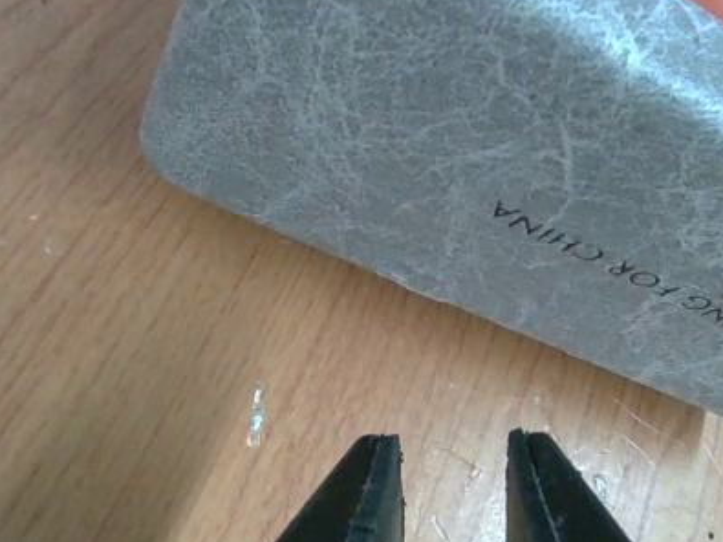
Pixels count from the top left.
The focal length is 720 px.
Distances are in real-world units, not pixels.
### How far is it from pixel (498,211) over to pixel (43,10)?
Approx. 3.7 inches.

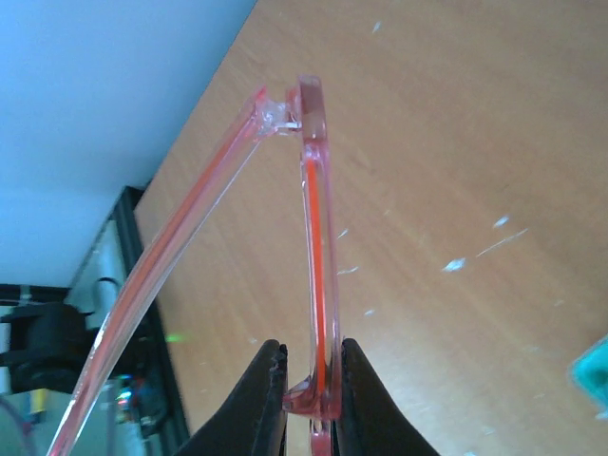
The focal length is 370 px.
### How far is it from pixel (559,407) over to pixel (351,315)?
Approx. 5.4 inches.

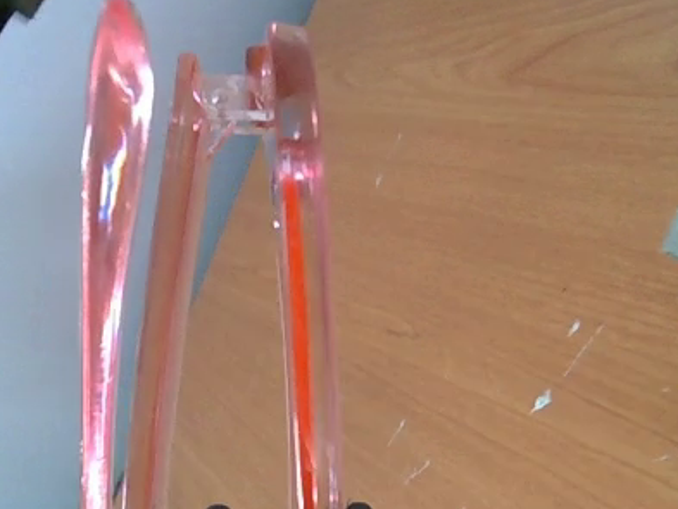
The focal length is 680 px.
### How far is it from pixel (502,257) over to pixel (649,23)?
Approx. 5.4 inches.

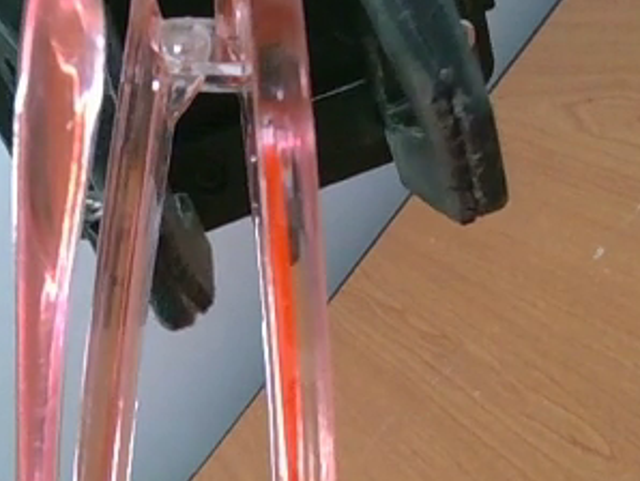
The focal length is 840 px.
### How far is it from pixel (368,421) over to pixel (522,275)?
Approx. 5.6 inches.

